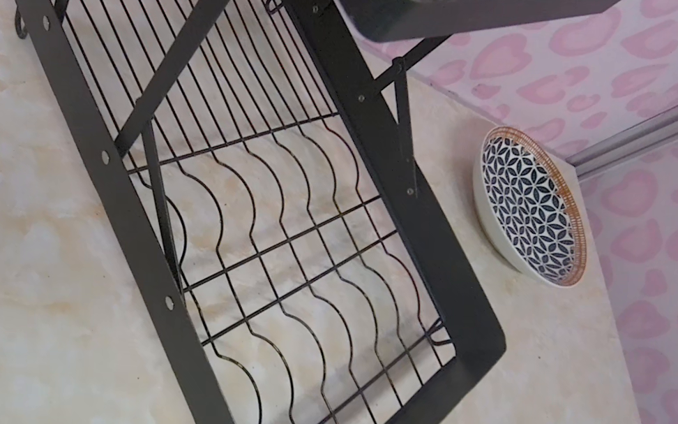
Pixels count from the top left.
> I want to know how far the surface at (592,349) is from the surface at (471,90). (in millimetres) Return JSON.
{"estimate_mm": 367}
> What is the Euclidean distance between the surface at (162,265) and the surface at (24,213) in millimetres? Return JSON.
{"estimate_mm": 112}
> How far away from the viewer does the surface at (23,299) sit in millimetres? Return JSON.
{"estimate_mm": 254}
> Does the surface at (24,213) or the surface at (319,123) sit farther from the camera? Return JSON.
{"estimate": "surface at (319,123)"}
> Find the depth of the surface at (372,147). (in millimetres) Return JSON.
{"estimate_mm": 488}
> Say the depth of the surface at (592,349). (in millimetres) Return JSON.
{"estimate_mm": 712}
